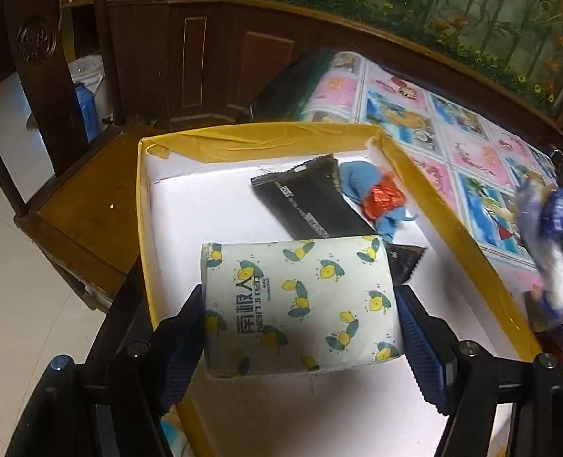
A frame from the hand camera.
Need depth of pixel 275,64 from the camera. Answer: About 122.3 centimetres.
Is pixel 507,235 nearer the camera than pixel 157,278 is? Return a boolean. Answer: False
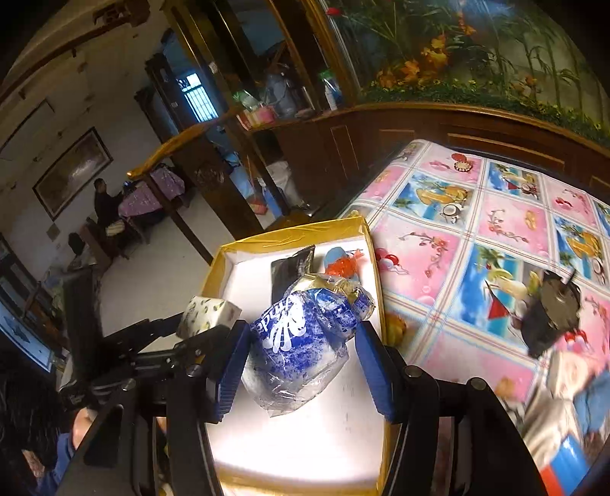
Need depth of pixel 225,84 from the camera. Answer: About 147.6 centimetres.
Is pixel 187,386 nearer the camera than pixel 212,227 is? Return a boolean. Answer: True
